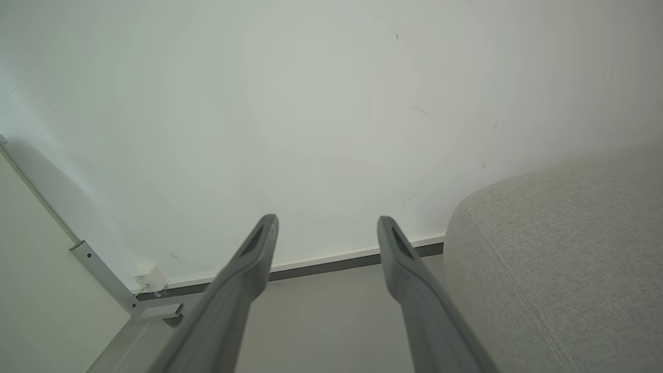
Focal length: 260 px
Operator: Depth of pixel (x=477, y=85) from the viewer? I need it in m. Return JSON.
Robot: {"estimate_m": 0.543}
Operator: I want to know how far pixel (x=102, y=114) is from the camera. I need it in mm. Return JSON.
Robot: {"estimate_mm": 673}
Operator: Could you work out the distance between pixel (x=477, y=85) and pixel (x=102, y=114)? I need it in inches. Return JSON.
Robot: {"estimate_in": 37.5}
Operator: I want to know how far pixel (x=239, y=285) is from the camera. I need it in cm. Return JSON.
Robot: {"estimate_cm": 7.7}
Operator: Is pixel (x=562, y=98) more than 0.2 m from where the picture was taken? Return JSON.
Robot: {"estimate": true}
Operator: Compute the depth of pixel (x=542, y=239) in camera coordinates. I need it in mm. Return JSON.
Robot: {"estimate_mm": 277}
